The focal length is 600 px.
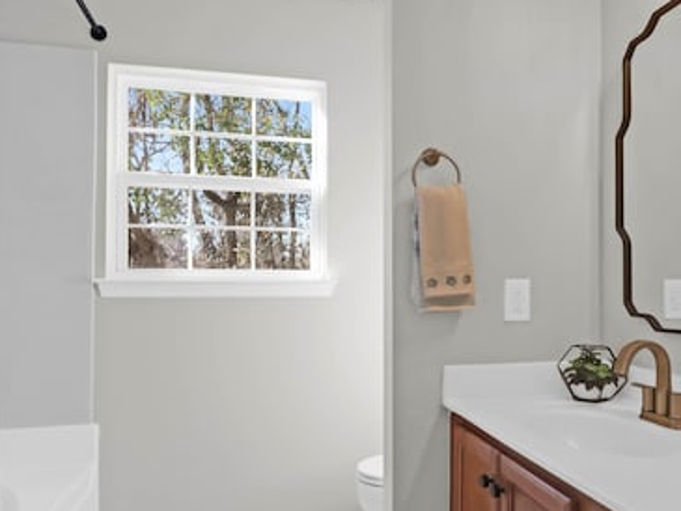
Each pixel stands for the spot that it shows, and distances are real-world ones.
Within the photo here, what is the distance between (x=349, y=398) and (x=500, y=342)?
3.77 ft

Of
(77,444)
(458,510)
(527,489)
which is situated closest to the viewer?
(527,489)

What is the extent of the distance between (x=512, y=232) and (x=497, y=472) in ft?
2.60

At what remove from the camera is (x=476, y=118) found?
1899 millimetres

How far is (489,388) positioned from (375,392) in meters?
1.08

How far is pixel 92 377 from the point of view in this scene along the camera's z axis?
2.63m

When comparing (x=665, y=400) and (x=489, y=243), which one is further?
(x=489, y=243)

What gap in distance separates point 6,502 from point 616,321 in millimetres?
2181

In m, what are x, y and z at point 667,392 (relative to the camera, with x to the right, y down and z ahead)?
(0.85, 0.35, 1.45)

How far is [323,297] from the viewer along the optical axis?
9.31 ft

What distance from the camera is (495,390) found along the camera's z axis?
1.84m

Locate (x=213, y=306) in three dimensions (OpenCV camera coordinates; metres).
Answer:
(-0.57, 0.24, 2.77)

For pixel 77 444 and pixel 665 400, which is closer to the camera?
pixel 665 400

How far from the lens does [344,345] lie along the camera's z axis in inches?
112

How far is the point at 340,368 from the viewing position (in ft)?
9.31

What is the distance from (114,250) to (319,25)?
1410 millimetres

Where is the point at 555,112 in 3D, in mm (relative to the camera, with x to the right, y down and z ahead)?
(709, -466, 1939)

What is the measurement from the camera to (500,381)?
1841 mm

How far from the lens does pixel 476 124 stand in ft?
6.23

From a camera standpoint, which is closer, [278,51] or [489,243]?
[489,243]

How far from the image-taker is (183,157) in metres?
2.90

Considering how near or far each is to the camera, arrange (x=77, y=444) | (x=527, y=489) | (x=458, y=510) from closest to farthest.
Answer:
(x=527, y=489) → (x=458, y=510) → (x=77, y=444)

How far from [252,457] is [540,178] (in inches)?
70.6
